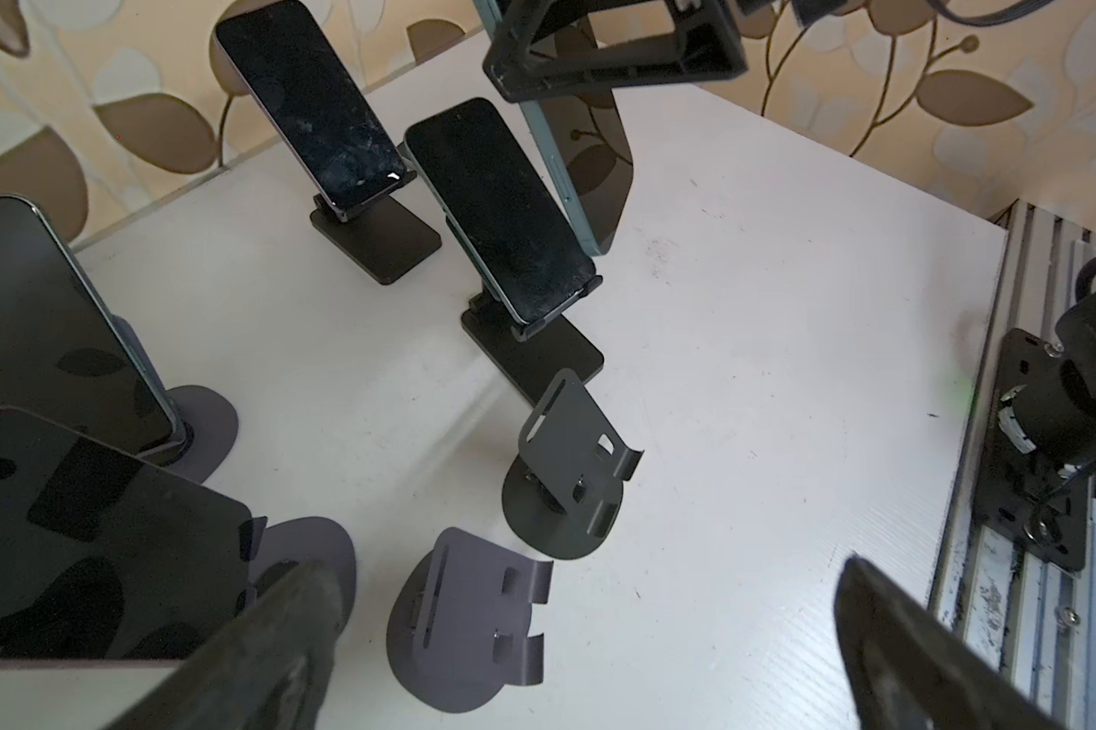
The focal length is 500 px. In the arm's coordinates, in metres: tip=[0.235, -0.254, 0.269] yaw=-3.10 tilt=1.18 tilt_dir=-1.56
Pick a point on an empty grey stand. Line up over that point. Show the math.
Empty grey stand: pixel (573, 477)
Where the gripper would land: (552, 706)
Error right in the image: about 0.006 m
Error up in the image: about 0.097 m
Image right, in the arm's axes = (cos(yaw), sin(yaw)) = (cos(-3.10), sin(-3.10)) = (-0.999, -0.042)
Image up, in the arm's axes = (-sin(yaw), cos(yaw)) = (0.042, -0.999)
Move = error right * image right + error up * image up = 0.006 * (-0.999, -0.042) + 0.097 * (0.042, -0.999) = (-0.002, -0.097) m
Target = tip + move = (0.235, -0.254) + (-0.002, -0.097) = (0.233, -0.351) m
Length of the move = sqrt((-0.002)^2 + (-0.097)^2) = 0.097 m
Lined up before the move (within 0.02 m)? 0.097 >= 0.02, so no
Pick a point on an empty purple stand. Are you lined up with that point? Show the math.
Empty purple stand: pixel (472, 616)
Where the gripper would land: (552, 706)
Error right in the image: about -0.044 m
Error up in the image: about 0.029 m
Image right, in the arm's axes = (cos(yaw), sin(yaw)) = (cos(-3.10), sin(-3.10)) = (-0.999, -0.042)
Image up, in the arm's axes = (-sin(yaw), cos(yaw)) = (0.042, -0.999)
Move = error right * image right + error up * image up = -0.044 * (-0.999, -0.042) + 0.029 * (0.042, -0.999) = (0.045, -0.027) m
Target = tip + move = (0.235, -0.254) + (0.045, -0.027) = (0.280, -0.281) m
Length of the move = sqrt(0.045^2 + (-0.027)^2) = 0.052 m
Lined up (within 0.02 m)? 0.052 >= 0.02, so no
